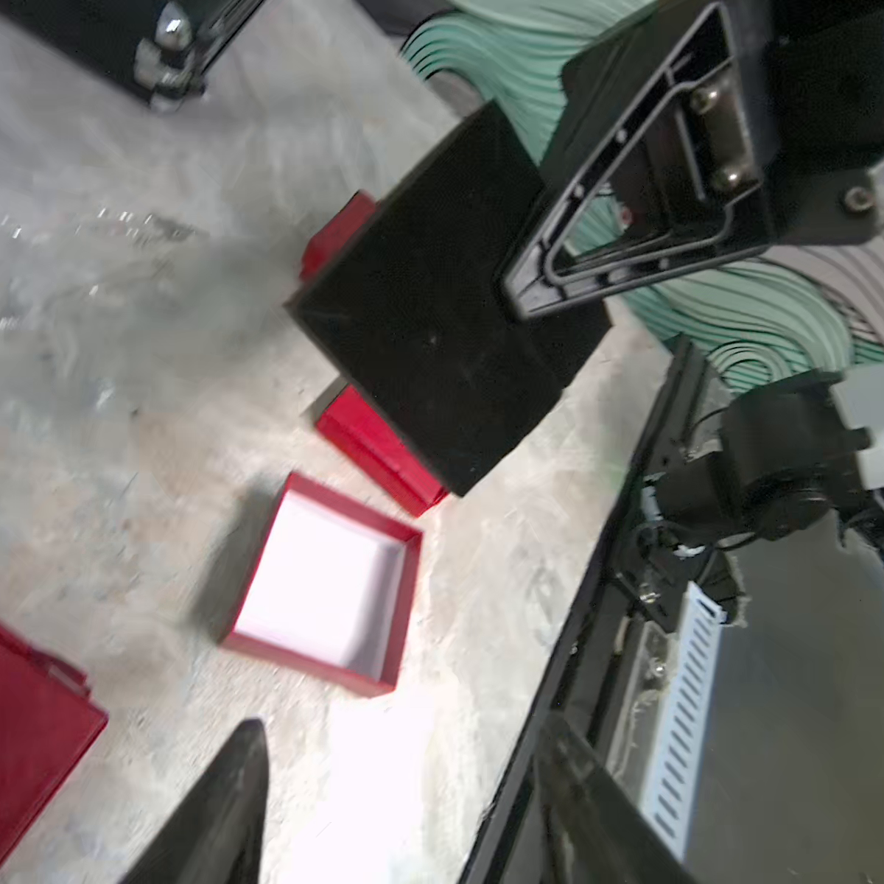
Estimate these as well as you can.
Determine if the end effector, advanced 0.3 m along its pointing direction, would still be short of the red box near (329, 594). No.
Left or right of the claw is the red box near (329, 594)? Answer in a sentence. I'm going with left.
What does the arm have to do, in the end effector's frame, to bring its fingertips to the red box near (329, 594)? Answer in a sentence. Move 0.038 m to the left, 0.096 m down and 0.142 m forward.
